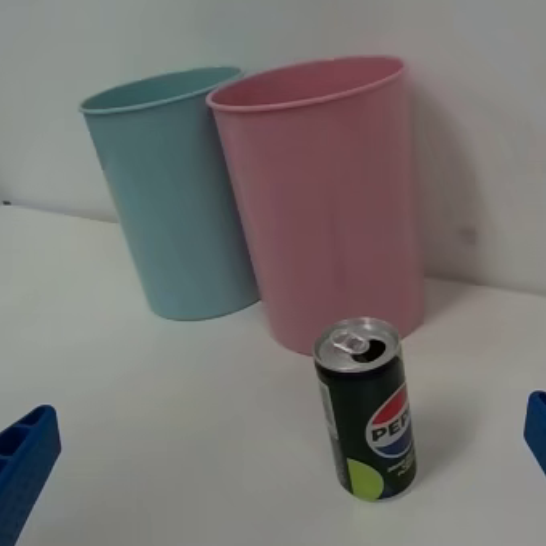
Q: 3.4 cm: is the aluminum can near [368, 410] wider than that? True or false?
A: true
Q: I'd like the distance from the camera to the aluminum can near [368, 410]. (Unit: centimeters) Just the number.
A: 36.1
